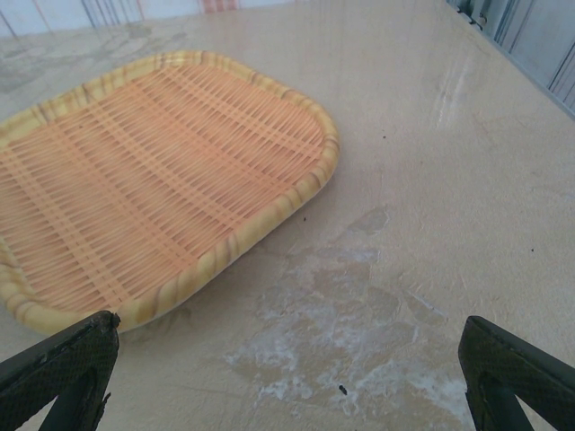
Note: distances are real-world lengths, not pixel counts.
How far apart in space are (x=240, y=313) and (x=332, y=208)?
0.262 ft

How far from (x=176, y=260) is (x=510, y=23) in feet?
1.360

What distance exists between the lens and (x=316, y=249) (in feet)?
0.621

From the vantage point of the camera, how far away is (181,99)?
264 mm

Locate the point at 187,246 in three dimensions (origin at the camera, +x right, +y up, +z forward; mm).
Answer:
(-49, -16, 176)

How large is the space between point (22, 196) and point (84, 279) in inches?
3.29

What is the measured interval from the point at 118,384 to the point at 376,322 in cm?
11.7

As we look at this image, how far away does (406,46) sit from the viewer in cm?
32.0

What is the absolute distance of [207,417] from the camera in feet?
0.466

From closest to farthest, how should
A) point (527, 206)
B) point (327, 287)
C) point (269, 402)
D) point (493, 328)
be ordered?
1. point (493, 328)
2. point (269, 402)
3. point (327, 287)
4. point (527, 206)

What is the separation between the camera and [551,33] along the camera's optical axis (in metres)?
0.323

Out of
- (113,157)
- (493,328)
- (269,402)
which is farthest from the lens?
(113,157)

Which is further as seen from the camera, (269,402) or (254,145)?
(254,145)

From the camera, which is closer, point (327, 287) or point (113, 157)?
point (327, 287)

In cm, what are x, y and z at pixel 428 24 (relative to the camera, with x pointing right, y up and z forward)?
(14.0, 18.5, 34.4)

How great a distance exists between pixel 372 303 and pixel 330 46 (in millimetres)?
255

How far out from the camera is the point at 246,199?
0.636 ft

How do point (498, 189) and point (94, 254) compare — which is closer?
point (94, 254)

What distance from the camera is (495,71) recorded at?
0.285 meters

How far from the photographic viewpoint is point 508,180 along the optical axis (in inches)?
8.33

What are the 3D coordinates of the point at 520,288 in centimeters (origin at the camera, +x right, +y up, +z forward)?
(11.3, -3.6, 16.9)

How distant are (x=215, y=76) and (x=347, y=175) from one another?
0.132 m

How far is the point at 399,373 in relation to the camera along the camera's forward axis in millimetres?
148
